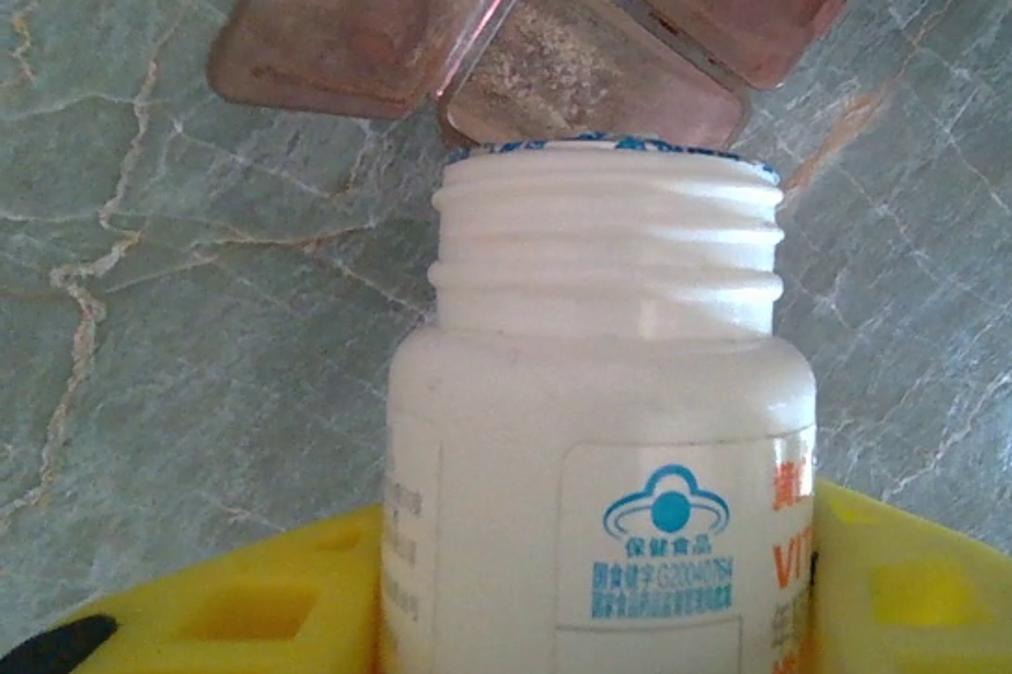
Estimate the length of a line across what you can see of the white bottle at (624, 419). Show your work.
Physical size: about 3.8 cm
Edges: (389, 415), (812, 423)
Size in the image = sqrt((812 - 389)^2 + (423 - 415)^2) = 423 px
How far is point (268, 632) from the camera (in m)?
0.071
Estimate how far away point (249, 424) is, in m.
0.125
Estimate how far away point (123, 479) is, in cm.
12.3
